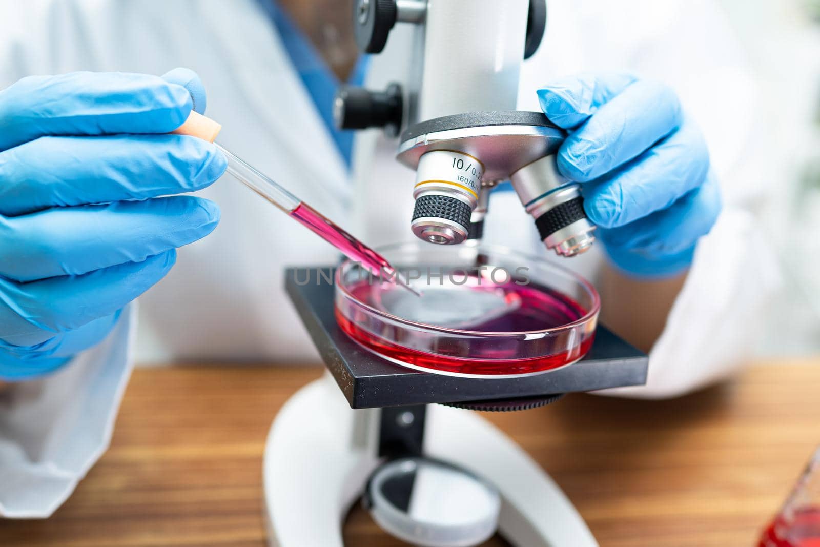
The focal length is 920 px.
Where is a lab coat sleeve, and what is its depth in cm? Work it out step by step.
Position in the image: (713, 312)
Opposite edges: (667, 396), (757, 222)
Span in the image = √((757 - 667)² + (396 - 222)²) = 196 px
Actual span ≈ 9.7 cm
Depth = focal length × actual span / span in the image = 920 × 9.7 / 196 = 45.5 cm
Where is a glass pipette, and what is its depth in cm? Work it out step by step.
Position in the image: (292, 204)
Opposite edges: (184, 123), (420, 295)
Span in the image = √((420 - 184)² + (295 - 123)²) = 292 px
Actual span ≈ 10.3 cm
Depth = focal length × actual span / span in the image = 920 × 10.3 / 292 = 32.5 cm
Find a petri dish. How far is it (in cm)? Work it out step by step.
Position in the image: (470, 310)
Opposite edges: (334, 303), (595, 320)
Span in the image = √((595 - 334)² + (320 - 303)²) = 262 px
Actual span ≈ 9.7 cm
Depth = focal length × actual span / span in the image = 920 × 9.7 / 262 = 34.1 cm
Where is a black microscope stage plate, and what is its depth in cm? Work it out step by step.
Position in the image: (430, 387)
Opposite edges: (315, 343), (644, 382)
Span in the image = √((644 - 315)² + (382 - 343)²) = 331 px
Actual span ≈ 11.0 cm
Depth = focal length × actual span / span in the image = 920 × 11.0 / 331 = 30.6 cm
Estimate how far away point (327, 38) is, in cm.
55.0
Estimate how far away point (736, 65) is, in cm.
51.6
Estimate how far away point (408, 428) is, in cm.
38.7
